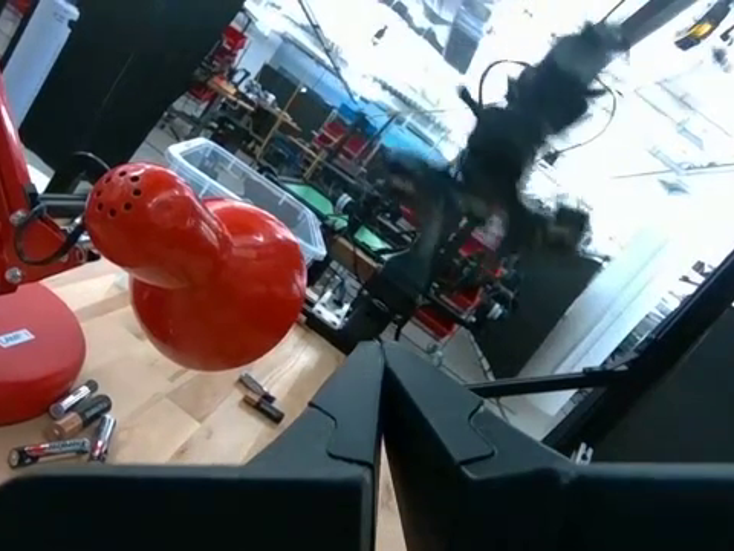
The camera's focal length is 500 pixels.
Q: I want to know how far pixel [653, 100] is from the camera. (Unit: metres) Format: JSON
A: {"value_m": 4.4}
Q: Find the distance between pixel [586, 421] and the camera. (Unit: metres) Format: JSON
A: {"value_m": 0.8}
Q: What distance is pixel [707, 438] from the camera at in metres? Format: JSON
A: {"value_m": 0.7}
Q: Give me the range from the camera to pixel [266, 34]. (Unit: metres) Format: JSON
A: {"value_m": 5.4}
Q: Find how much deeper pixel [274, 132] is than pixel [208, 409] in this image. (Unit: metres) Format: JSON
A: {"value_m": 5.1}
Q: Tell me the distance from the viewpoint to pixel [580, 288]. (Unit: metres) Format: JSON
A: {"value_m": 5.1}
